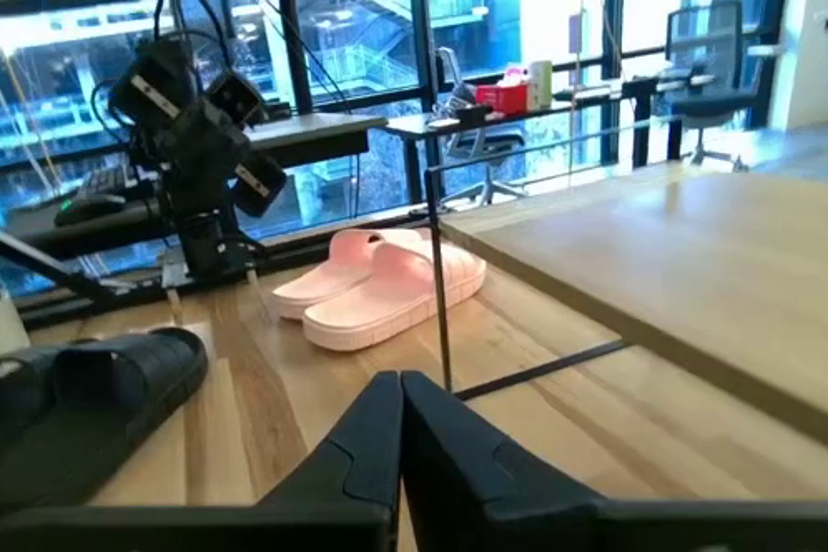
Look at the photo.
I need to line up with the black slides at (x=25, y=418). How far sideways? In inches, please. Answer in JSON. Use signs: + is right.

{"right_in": -10.7}

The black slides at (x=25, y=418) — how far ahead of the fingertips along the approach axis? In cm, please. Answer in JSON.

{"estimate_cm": 27.1}

